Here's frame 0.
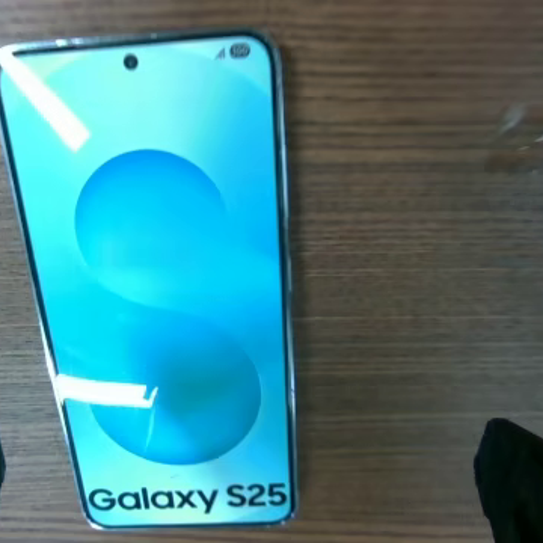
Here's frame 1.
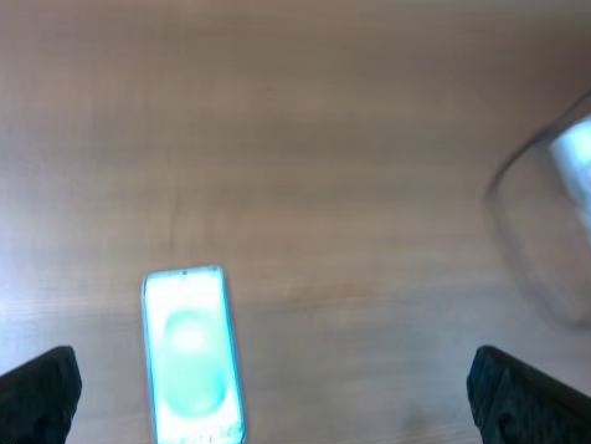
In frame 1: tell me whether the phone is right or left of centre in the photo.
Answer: left
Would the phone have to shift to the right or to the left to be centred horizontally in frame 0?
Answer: right
